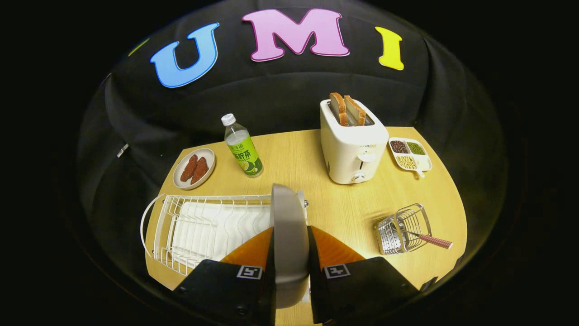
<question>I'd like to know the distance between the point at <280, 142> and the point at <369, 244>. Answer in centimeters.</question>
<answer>That's roughly 44.2 centimetres.</answer>
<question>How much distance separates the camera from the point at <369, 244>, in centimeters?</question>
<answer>That's 25.0 centimetres.</answer>
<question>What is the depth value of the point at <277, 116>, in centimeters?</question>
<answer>It's about 54.5 centimetres away.</answer>
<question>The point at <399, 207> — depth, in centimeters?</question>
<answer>I'd estimate 29.1 centimetres.</answer>
